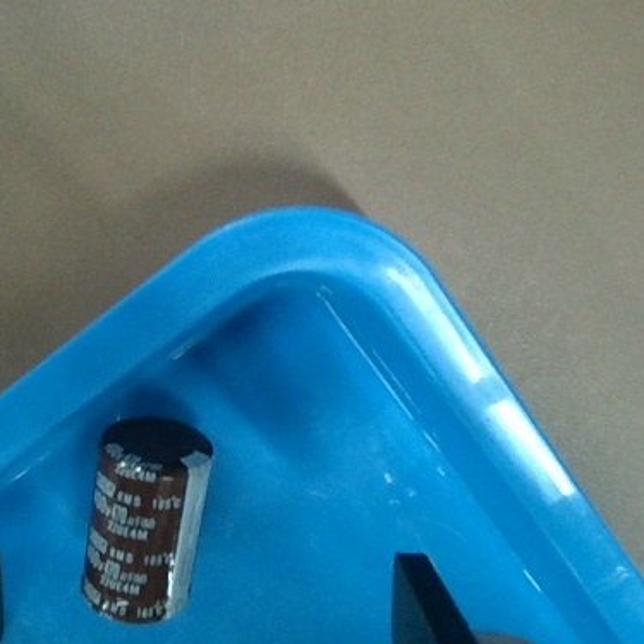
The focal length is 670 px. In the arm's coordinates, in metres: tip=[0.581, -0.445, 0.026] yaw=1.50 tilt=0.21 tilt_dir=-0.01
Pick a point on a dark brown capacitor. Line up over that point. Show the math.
Dark brown capacitor: at (146, 519)
Going straight down, the gripper lands at: (198, 567)
Error right in the picture ≈ -0.011 m
Error up in the picture ≈ 0.019 m
Picture right, in the arm's axes = (cos(yaw), sin(yaw)) = (cos(1.50), sin(1.50)) = (0.071, 0.997)
Picture up, in the arm's axes = (-sin(yaw), cos(yaw)) = (-0.997, 0.071)
Move = error right × picture right + error up × picture up = -0.011 × (0.071, 0.997) + 0.019 × (-0.997, 0.071) = (-0.020, -0.010) m
New position = tip + move = (0.581, -0.445) + (-0.020, -0.010) = (0.561, -0.455) m
Length of the move = √((-0.020)² + (-0.010)²) = 0.022 m
Lined up before moving (within 0.02 m)? 0.022 ≥ 0.02, so no
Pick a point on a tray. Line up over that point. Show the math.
Tray: at (406, 287)
Going straight down, the gripper lands at: (198, 567)
Error right in the picture ≈ 0.047 m
Error up in the picture ≈ 0.075 m
Picture right, in the arm's axes = (cos(yaw), sin(yaw)) = (cos(1.50), sin(1.50)) = (0.071, 0.997)
Picture up, in the arm's axes = (-sin(yaw), cos(yaw)) = (-0.997, 0.071)
Move = error right × picture right + error up × picture up = 0.047 × (0.071, 0.997) + 0.075 × (-0.997, 0.071) = (-0.071, 0.052) m
New position = tip + move = (0.581, -0.445) + (-0.071, 0.052) = (0.510, -0.393) m
Length of the move = √((-0.071)² + 0.052²) = 0.088 m
Lined up before moving (within 0.02 m)? 0.088 ≥ 0.02, so no
